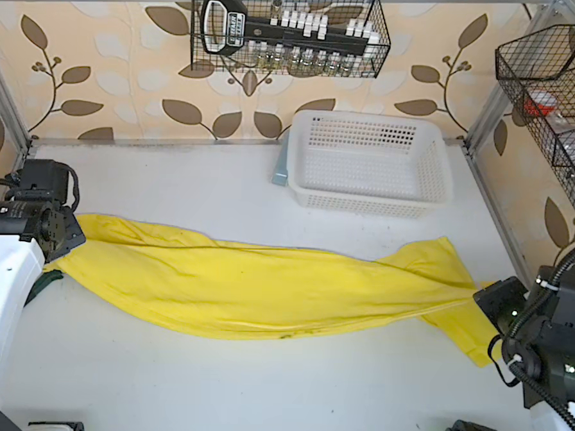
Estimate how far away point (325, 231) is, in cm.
106.5
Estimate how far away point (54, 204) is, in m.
0.626
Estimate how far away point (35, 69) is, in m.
1.099
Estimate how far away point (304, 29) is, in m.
0.838
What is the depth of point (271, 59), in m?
0.910
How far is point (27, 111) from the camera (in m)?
1.201
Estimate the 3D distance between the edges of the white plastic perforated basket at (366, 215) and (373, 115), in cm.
26.9
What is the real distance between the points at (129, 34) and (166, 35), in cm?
8.0
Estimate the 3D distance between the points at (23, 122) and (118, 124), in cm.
24.8
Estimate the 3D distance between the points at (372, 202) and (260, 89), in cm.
37.7
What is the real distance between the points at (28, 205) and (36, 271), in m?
0.078
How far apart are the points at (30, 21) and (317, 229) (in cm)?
77.3
